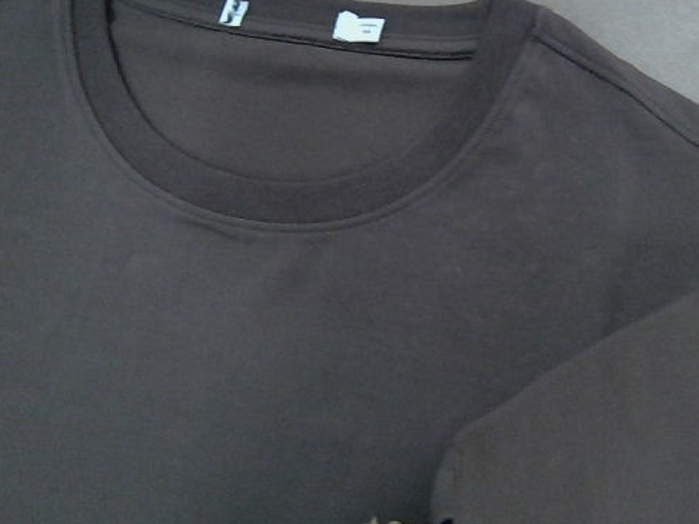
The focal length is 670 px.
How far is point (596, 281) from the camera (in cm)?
24.1
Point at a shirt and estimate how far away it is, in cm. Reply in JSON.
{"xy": [440, 285], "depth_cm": 24.7}
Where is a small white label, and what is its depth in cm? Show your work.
Position in the image: (350, 29)
Opposite edges: (336, 24), (380, 34)
Apparent size = √((380 − 336)² + (34 − 24)²) = 45 px
Physical size ≈ 1.8 cm
Depth = focal length × physical size ÷ apparent size = 670 × 1.8 ÷ 45 = 26.8 cm
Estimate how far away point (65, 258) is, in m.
0.264
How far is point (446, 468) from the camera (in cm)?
21.8
